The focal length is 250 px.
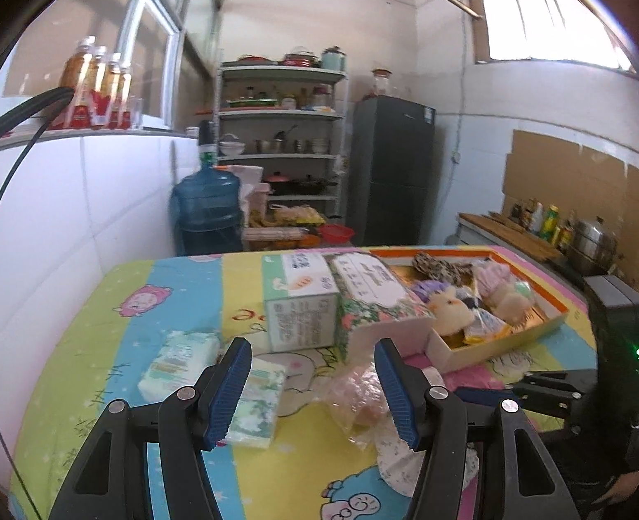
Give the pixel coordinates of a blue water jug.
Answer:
(208, 211)

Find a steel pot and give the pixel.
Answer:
[594, 242]

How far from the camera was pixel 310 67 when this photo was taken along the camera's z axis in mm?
1608

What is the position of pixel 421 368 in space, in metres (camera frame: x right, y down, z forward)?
(0.100, 0.104, 0.218)

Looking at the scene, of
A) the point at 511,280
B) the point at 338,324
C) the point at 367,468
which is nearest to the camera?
the point at 367,468

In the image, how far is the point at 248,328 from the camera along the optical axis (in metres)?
0.262

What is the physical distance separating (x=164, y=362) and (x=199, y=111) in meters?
2.004

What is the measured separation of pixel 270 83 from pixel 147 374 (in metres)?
2.337

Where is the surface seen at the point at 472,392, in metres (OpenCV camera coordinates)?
(0.125, 0.104, 0.158)

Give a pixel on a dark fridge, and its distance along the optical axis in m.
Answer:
(392, 172), 1.894 m

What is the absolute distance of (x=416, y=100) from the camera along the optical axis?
213.7cm

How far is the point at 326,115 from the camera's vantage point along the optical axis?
5.901ft

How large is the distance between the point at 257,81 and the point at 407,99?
1489mm

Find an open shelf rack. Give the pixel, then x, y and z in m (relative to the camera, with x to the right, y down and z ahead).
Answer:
[280,147], at (-0.313, -0.915, 1.916)

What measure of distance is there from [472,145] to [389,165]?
730 millimetres

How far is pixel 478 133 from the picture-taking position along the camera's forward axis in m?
1.525

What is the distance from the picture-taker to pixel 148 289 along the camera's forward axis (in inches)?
12.40

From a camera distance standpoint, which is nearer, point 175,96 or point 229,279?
point 229,279

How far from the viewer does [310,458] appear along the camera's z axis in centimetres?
14.0

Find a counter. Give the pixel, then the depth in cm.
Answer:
[514,234], 102.2 cm

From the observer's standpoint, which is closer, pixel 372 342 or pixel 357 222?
pixel 372 342

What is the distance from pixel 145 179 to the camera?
1.864 ft
